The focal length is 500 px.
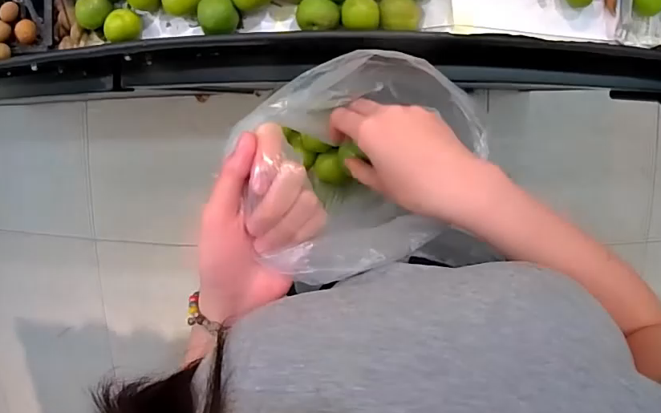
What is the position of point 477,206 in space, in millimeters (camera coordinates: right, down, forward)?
(100, 1, 327)

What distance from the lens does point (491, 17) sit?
15.31 inches

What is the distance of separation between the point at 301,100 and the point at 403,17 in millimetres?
154

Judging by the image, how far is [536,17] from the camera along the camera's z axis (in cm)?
38.9

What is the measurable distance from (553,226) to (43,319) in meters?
1.828

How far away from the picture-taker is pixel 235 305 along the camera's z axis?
0.298m

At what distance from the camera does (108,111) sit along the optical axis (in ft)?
4.705

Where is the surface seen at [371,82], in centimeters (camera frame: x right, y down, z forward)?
(3.4, -10.0, 39.1)

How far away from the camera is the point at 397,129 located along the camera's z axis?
0.348 meters

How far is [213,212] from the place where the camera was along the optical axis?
0.908ft

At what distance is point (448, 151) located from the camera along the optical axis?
337 mm

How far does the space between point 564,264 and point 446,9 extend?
0.231 metres

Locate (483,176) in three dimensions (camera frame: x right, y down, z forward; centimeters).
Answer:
(10.6, -2.0, 33.0)

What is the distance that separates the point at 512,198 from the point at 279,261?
0.162 m

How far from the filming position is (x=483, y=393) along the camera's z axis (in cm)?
19.3

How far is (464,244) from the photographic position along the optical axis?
0.414 metres
